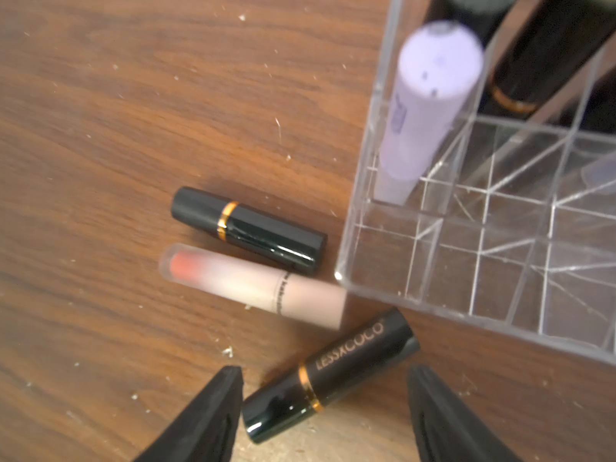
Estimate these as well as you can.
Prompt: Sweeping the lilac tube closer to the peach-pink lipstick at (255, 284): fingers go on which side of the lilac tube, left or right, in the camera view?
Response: right

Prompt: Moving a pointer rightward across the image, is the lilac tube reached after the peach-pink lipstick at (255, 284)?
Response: yes

